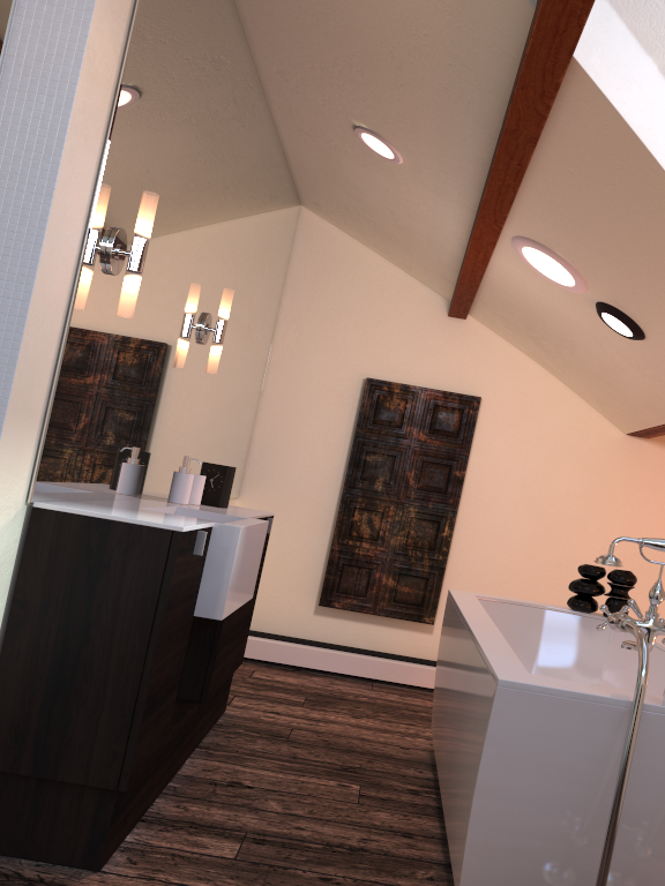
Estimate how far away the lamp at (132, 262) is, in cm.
264.8
